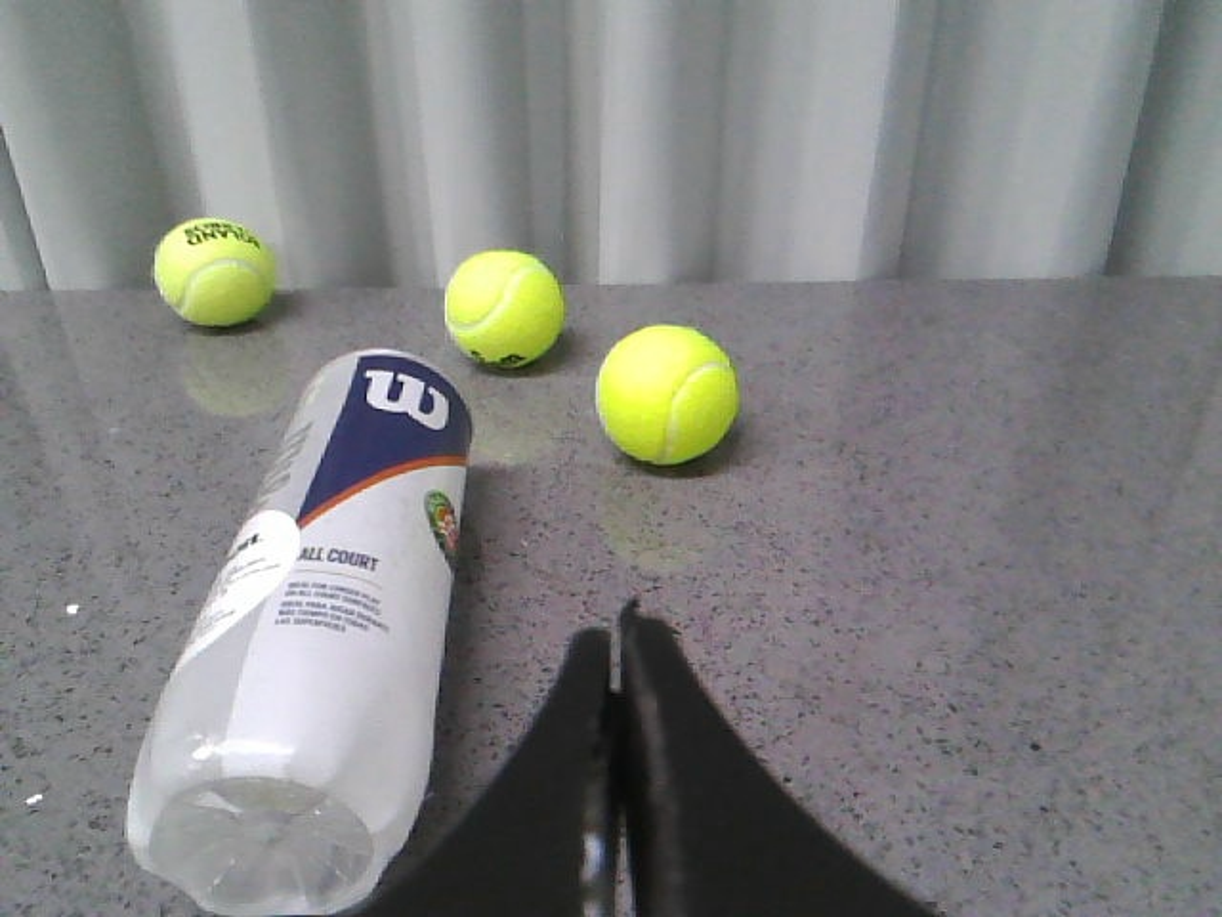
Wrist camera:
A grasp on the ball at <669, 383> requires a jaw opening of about 66 millimeters.
